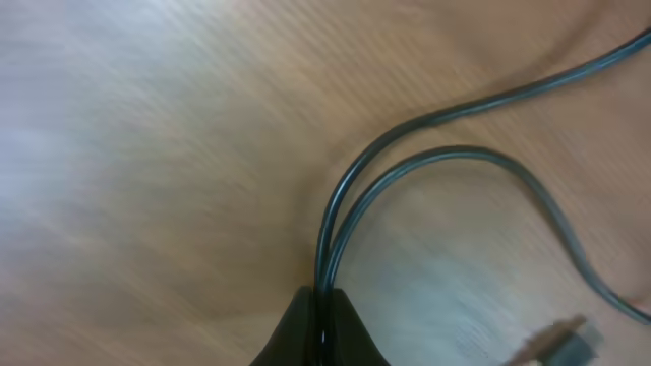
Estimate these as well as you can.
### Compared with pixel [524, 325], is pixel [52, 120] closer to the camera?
Yes.

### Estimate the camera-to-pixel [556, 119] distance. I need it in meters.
It's about 0.101 m away.

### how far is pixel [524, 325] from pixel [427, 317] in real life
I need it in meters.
Roughly 0.035 m in a straight line.

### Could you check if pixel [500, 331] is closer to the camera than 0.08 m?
No.

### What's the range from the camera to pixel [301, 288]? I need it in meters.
That's 0.089 m.

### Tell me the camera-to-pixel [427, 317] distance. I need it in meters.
Depth: 0.107 m.

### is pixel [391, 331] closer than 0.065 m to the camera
No.

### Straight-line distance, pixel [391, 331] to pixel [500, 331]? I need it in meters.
0.038 m

